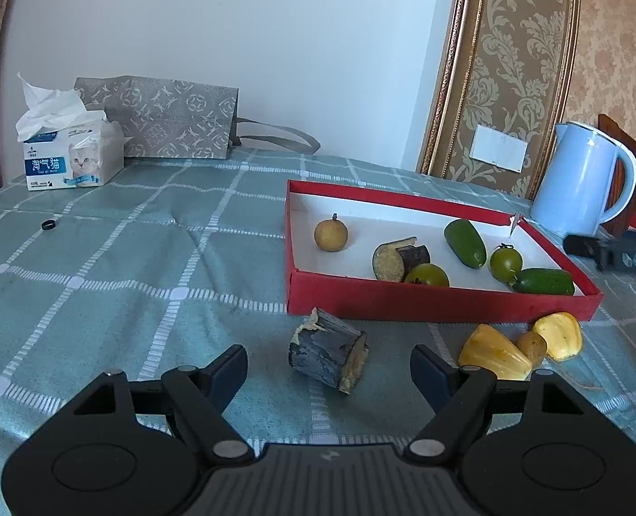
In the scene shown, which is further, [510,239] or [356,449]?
[510,239]

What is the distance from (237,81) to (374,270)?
653mm

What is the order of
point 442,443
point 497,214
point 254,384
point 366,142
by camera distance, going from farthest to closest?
point 366,142 → point 497,214 → point 254,384 → point 442,443

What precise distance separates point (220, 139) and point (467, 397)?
49.8cm

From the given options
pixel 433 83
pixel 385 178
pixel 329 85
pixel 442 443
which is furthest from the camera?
pixel 329 85

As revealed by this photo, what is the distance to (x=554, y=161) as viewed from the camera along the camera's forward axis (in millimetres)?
529

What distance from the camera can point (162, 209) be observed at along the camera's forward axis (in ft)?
1.059

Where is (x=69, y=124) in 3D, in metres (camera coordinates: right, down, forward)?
(-0.320, -0.174, 0.318)

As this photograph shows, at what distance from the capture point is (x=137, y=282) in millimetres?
214

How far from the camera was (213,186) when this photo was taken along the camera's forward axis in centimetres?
40.1

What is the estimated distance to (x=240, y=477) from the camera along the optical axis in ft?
0.165

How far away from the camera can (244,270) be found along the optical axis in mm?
252

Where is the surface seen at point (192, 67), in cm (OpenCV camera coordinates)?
(-30.0, -45.5, 66.7)

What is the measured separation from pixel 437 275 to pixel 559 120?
0.858 metres

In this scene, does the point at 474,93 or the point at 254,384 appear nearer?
the point at 254,384

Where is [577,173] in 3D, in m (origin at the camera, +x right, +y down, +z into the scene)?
(0.491, -0.168, 0.484)

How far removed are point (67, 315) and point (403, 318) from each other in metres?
0.229

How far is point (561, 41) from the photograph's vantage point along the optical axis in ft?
1.933

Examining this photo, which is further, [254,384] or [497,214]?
[497,214]

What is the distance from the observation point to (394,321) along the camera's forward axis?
22.6 centimetres

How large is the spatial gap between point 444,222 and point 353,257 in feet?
0.541

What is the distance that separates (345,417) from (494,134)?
2.673ft

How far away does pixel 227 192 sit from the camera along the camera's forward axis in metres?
0.391
